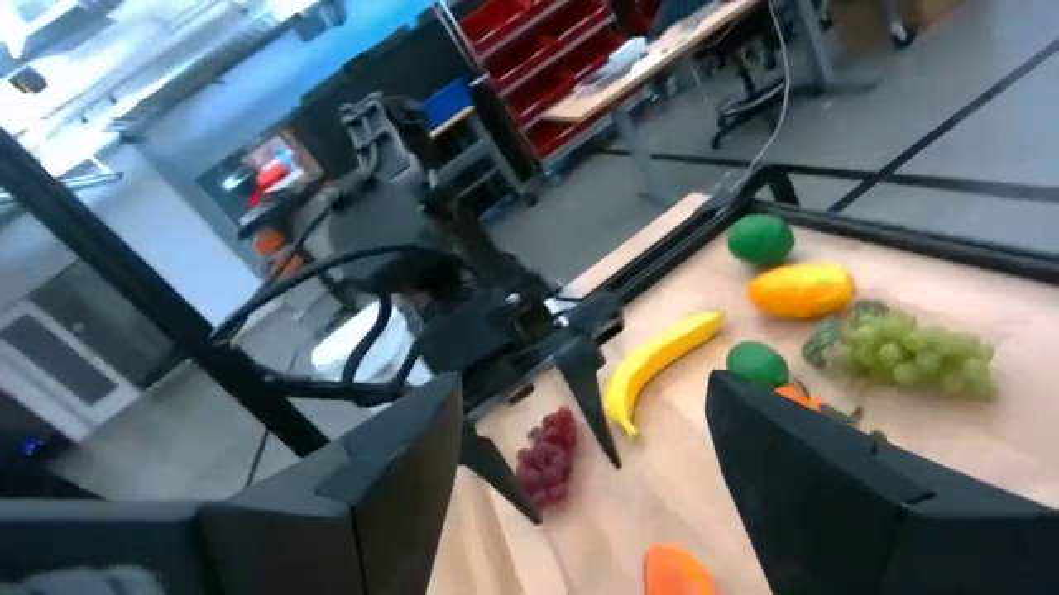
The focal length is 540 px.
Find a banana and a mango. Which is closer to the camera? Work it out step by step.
Banana: at (692, 331), depth ≈ 63.5 cm
Mango: at (803, 290), depth ≈ 55.5 cm
Compare the depths: 55.5 < 63.5
Answer: mango
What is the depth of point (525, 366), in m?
0.350
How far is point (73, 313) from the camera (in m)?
4.593
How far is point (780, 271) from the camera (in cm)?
58.6
